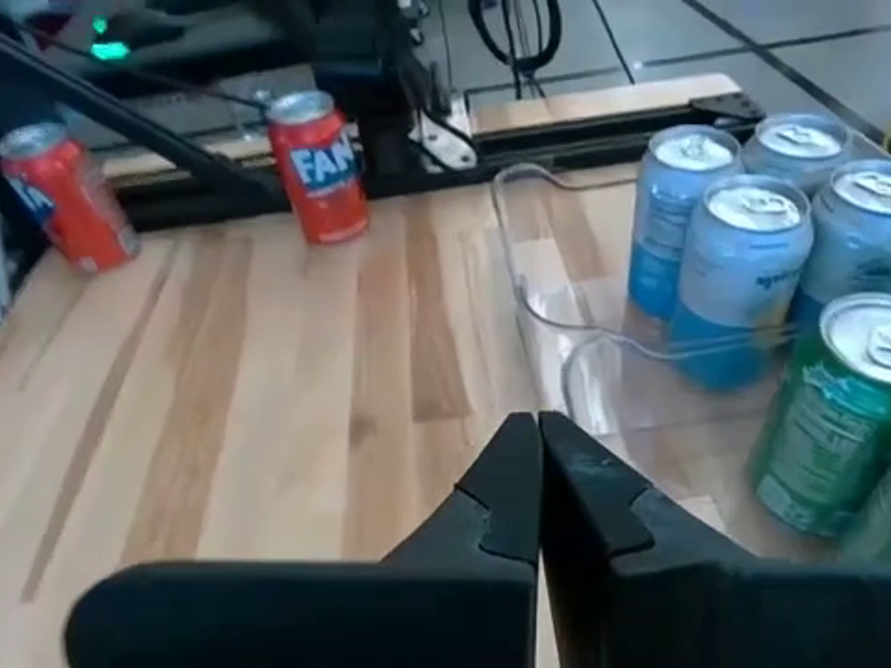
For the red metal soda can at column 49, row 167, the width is 6.8 cm.
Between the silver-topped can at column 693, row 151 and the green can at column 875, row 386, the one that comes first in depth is the green can.
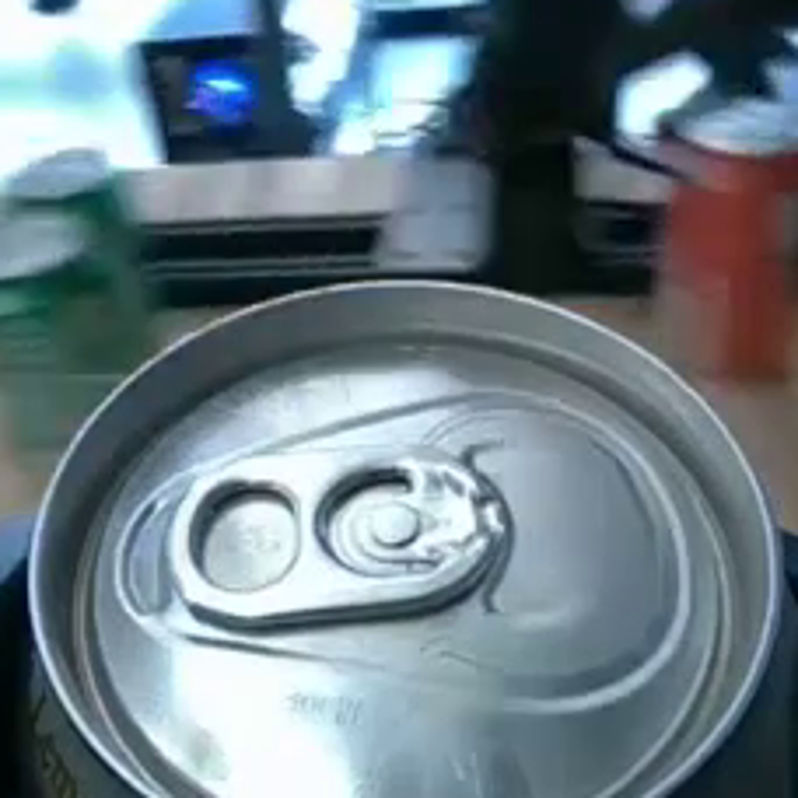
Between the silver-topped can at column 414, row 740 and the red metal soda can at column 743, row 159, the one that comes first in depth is the silver-topped can.
